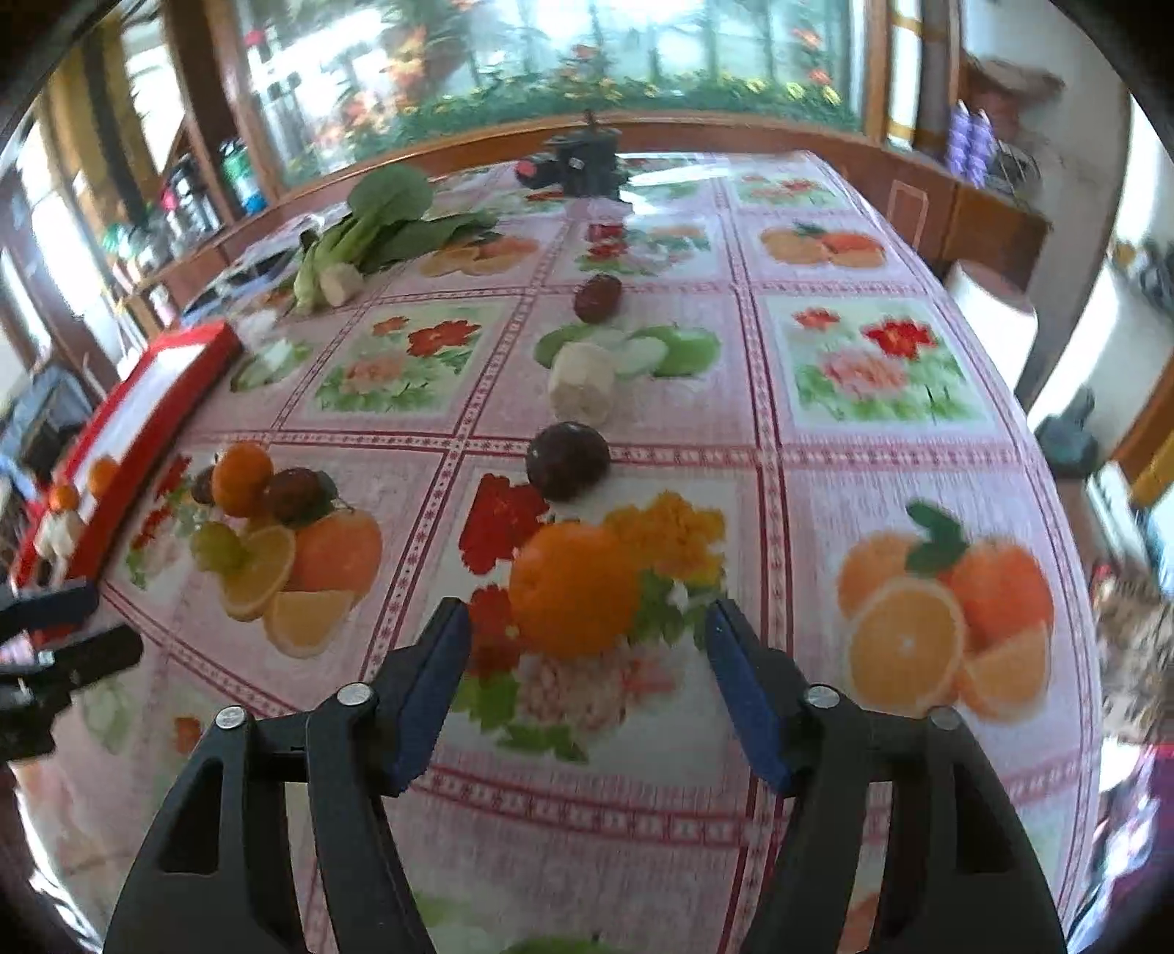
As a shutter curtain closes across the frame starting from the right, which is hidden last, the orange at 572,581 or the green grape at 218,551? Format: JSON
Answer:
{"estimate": "the green grape"}
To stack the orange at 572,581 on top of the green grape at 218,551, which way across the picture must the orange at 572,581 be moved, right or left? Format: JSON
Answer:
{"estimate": "left"}
